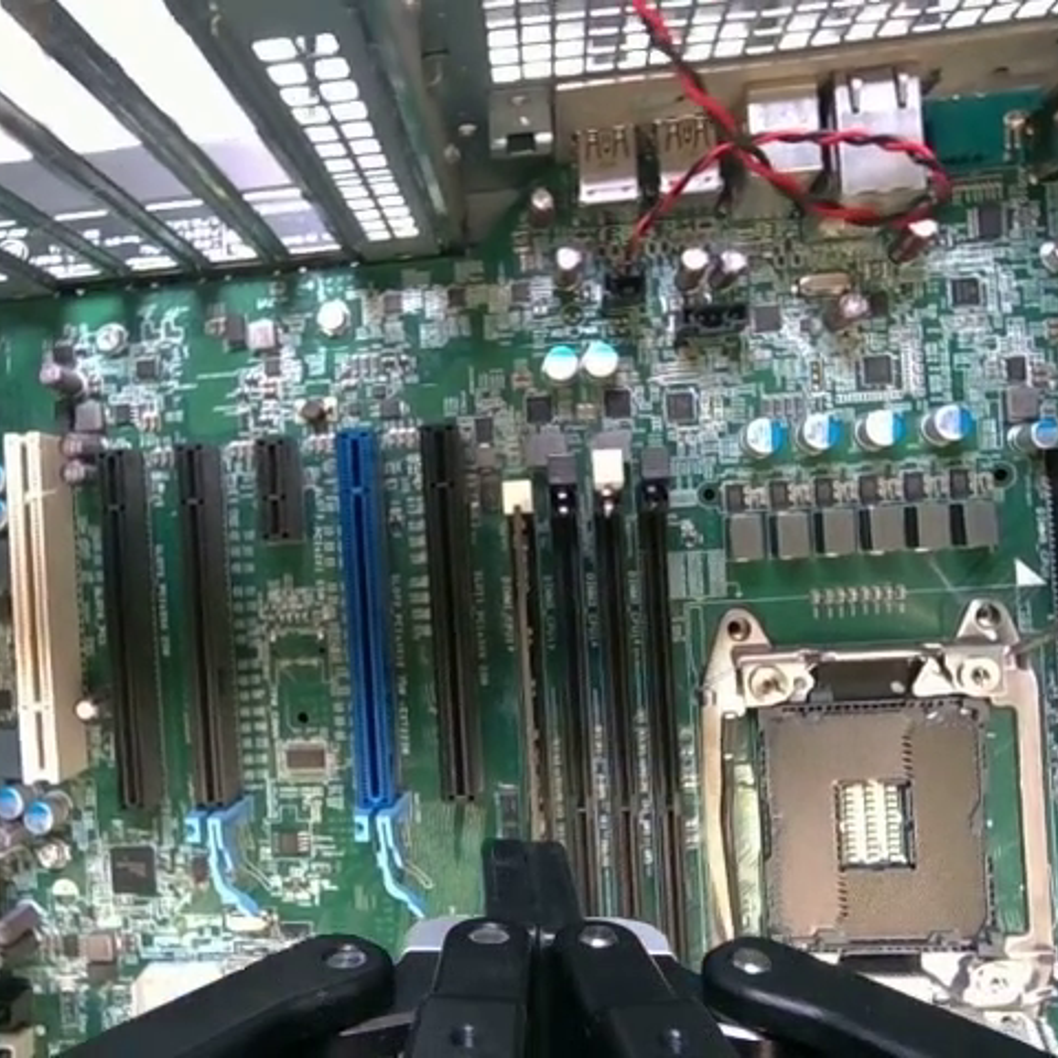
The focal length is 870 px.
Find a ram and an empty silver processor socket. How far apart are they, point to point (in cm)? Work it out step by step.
Ram: pixel (525, 660), depth ≈ 20.8 cm
Empty silver processor socket: pixel (873, 816), depth ≈ 20.2 cm
Difference across the image ≈ 8.9 cm
Depth difference = 20.8 − 20.2 = 0.6 cm
Straight-line distance = √(difference across the image² + depth difference²) = √(8.9² + 0.6²) = 8.9 cm
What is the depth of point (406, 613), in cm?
21.6
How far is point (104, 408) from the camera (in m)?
0.224
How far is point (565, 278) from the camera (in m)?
0.205
